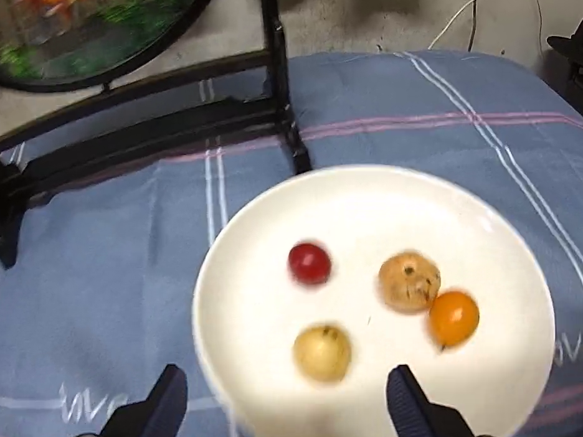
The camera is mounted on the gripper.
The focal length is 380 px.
<question>Looking at the gripper camera image, is the red fruit located at x=308, y=259 wider than 2 cm? Write 1 for yes and 0 for no.</question>
<answer>1</answer>
<question>Compared with the small round fruit located at x=321, y=352, is the red fruit located at x=308, y=259 down or up in the picture?</question>
<answer>Up.</answer>
<question>Considering only the image's vertical axis, to reach the small round fruit located at x=321, y=352, which way does the white plate located at x=366, y=214 need to move?</question>
<answer>Down.</answer>
